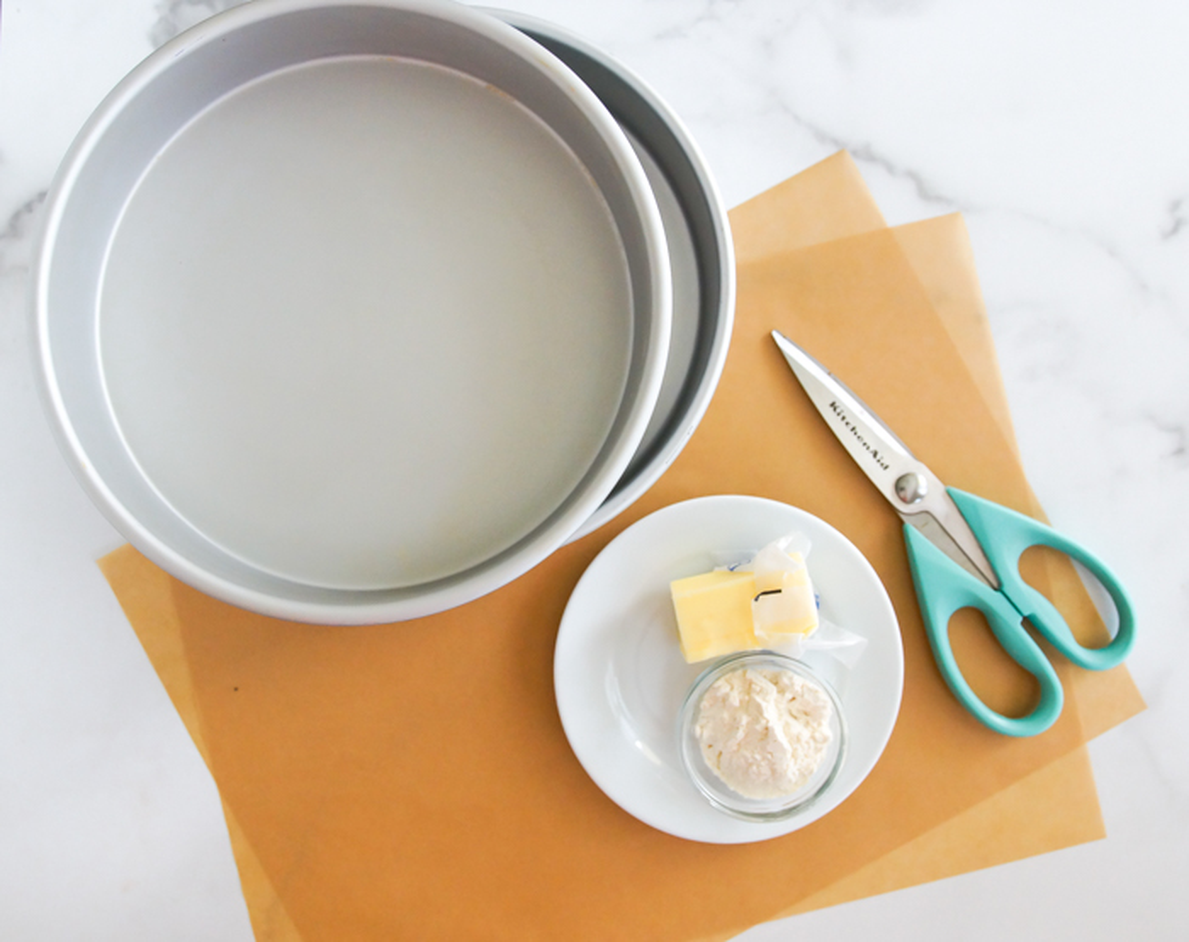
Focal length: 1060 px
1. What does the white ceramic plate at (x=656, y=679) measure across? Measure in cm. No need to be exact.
Width-wise, the white ceramic plate at (x=656, y=679) comes in at 15 cm.
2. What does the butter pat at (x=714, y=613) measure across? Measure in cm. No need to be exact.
Width-wise, the butter pat at (x=714, y=613) comes in at 4 cm.
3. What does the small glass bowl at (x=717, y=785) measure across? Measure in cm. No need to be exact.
Width-wise, the small glass bowl at (x=717, y=785) comes in at 7 cm.
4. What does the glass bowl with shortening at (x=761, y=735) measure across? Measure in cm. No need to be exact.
Width-wise, the glass bowl with shortening at (x=761, y=735) comes in at 7 cm.
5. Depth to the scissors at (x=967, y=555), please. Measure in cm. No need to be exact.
In this image, the depth of the scissors at (x=967, y=555) is roughly 48 cm.
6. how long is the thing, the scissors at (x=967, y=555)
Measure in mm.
The estimate for the length of the scissors at (x=967, y=555) is 209 mm.
